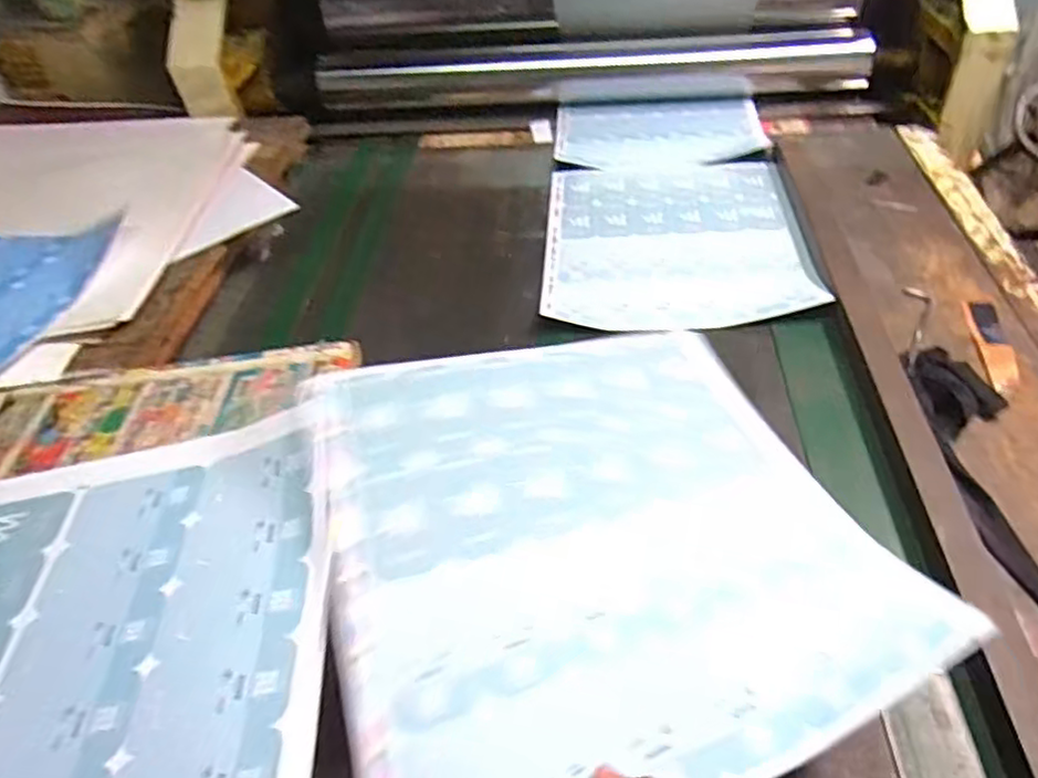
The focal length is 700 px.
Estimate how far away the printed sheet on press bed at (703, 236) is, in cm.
99.5
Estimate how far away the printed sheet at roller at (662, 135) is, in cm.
123.9
